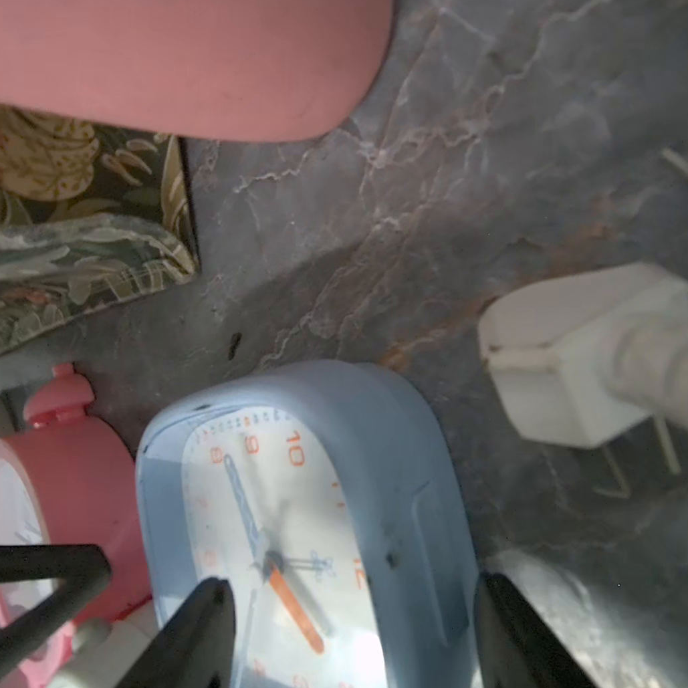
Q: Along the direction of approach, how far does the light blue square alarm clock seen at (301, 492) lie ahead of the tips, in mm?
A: Roughly 19 millimeters ahead of the tips.
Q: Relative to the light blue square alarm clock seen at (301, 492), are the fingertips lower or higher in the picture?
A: In the picture, the fingertips appear lower than the light blue square alarm clock seen at (301, 492).
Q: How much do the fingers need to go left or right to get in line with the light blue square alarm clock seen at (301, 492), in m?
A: 0.013 meters left, more or less.
